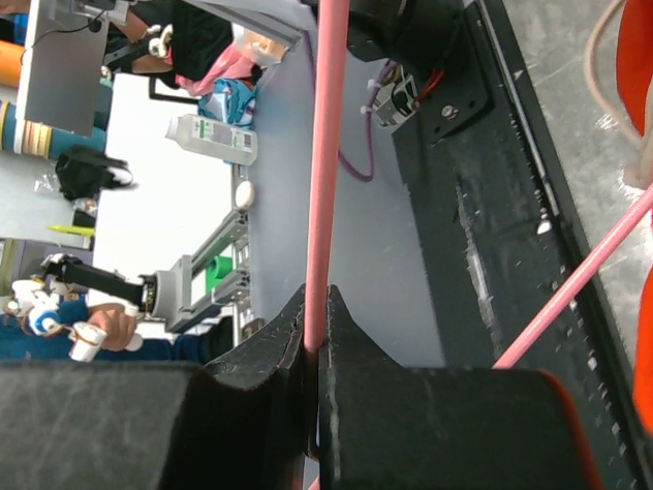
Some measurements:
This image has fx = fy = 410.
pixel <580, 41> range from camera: 0.288 meters
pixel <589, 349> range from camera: 0.257 meters
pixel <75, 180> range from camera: 2.257 meters
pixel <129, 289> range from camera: 0.928 meters
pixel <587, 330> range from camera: 0.260 meters
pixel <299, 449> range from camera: 0.085 meters
